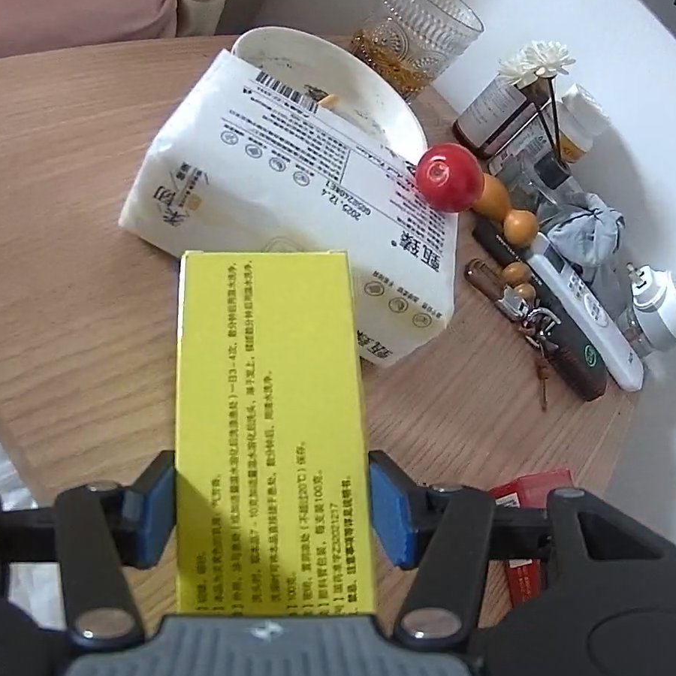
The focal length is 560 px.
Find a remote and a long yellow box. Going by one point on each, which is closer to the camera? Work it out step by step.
Remote: pixel (584, 315), depth ≈ 36.3 cm
Long yellow box: pixel (269, 405), depth ≈ 12.7 cm
Depths: 12.7 < 36.3
Answer: long yellow box
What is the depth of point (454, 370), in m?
0.289
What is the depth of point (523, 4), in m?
0.387
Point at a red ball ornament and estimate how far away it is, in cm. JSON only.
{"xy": [447, 176], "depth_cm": 22.5}
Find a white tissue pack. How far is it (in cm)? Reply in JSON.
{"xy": [284, 195], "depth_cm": 20.2}
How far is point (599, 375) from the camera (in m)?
0.333
